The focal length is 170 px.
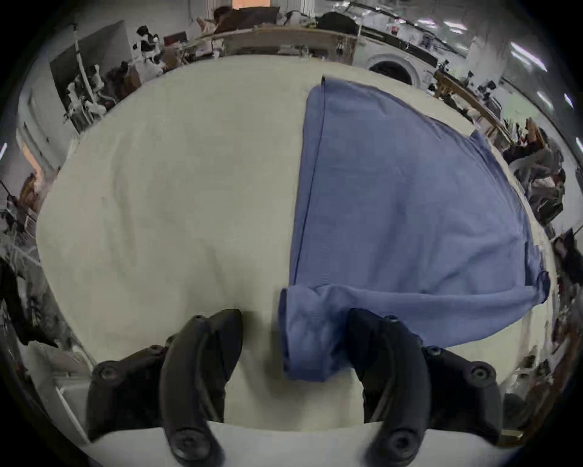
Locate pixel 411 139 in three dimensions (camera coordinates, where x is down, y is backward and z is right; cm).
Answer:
(-14.2, -19.4, 17.9)

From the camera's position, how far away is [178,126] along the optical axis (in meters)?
0.18

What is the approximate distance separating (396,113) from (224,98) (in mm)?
288

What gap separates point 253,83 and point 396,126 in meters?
0.27

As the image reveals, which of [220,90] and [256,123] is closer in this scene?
[256,123]

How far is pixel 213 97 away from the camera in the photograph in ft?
0.71

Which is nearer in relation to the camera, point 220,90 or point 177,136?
point 177,136

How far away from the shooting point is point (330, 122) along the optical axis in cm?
19.0

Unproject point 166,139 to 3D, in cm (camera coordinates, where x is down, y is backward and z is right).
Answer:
(-13.0, -17.3, -17.2)

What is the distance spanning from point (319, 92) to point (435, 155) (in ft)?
0.70

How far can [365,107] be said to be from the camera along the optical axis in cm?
20.9

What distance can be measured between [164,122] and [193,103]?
0.211 ft

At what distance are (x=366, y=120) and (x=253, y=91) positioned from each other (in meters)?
0.19

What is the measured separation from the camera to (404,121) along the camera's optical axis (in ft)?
0.68

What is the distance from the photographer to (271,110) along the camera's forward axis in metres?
0.20

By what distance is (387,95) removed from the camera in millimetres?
224

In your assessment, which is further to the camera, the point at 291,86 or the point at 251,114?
the point at 291,86

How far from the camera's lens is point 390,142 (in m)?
0.19

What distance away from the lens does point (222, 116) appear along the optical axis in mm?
188

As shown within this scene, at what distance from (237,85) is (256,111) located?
142 mm

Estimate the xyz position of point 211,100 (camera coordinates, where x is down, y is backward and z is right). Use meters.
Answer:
(-0.223, -0.212, -0.133)
